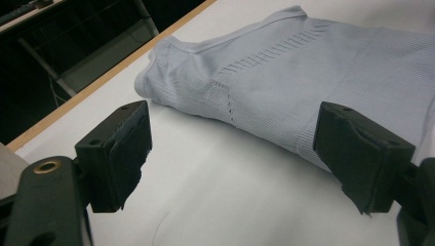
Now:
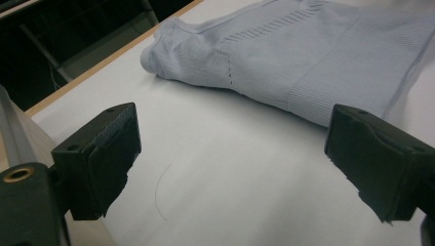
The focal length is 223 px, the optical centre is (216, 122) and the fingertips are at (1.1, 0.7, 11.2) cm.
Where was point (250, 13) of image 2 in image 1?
[250, 36]
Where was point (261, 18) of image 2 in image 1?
[262, 42]
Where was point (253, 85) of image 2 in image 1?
[257, 125]
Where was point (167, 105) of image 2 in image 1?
[164, 136]
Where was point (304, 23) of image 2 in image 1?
[309, 46]
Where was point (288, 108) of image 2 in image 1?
[296, 151]
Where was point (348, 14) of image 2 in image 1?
[358, 37]
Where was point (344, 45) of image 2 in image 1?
[355, 74]
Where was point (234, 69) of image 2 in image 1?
[234, 104]
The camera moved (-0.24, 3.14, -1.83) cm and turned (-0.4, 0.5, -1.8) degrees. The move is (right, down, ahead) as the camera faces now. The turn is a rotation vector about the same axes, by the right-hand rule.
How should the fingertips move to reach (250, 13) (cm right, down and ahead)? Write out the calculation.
In image 1: (250, 36)
Lens distortion: small
Without the rotation = (250, 36) rotated by (0.4, -0.5, 1.8) degrees = (251, 35)
Parallax in y = 35 − 13 = 22 px
Pixels from centre = 35 − 122 = -87 px
Depth = (focal length × move down − pixels from centre × move ahead) ÷ parallax = (223 × 3.14 − (-87) × (-1.83)) ÷ 22 = (700.22 − 159.21) ÷ 22 = 541.01 ÷ 22 = 24.6 cm
Right of the camera = (x − centre x) × depth ÷ focal length = (250 − 216) × 24.6 ÷ 223 = 3.8 cm
Down from the camera = (y − centre y) × depth ÷ focal length = (13 − 122) × 24.6 ÷ 223 = -12.0 cm
Offset = (right, down, depth) − fingertips = (3.8, -12.0, 24.6) − (1.1, 0.7, 11.2) = (2.7, -12.7, 13.4) cm
Between the fingers? no
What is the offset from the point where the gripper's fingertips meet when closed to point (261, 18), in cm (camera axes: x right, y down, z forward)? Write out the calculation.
In image 1: (262, 42)
Lens distortion: small
Without the rotation = (262, 42) rotated by (0.4, -0.5, 1.8) degrees = (263, 42)
Parallax in y = 42 − 18 = 24 px
Pixels from centre = 42 − 122 = -80 px
Depth = (focal length × move down − pixels from centre × move ahead) ÷ parallax = (223 × 3.14 − (-80) × (-1.83)) ÷ 24 = (700.22 − 146.4) ÷ 24 = 553.82 ÷ 24 = 23.1 cm
Right of the camera = (x − centre x) × depth ÷ focal length = (261 − 216) × 23.1 ÷ 223 = 4.7 cm
Down from the camera = (y − centre y) × depth ÷ focal length = (18 − 122) × 23.1 ÷ 223 = -10.8 cm
Offset = (right, down, depth) − fingertips = (4.7, -10.8, 23.1) − (1.1, 0.7, 11.2) = (3.6, -11.5, 11.9) cm
Between the fingers? no
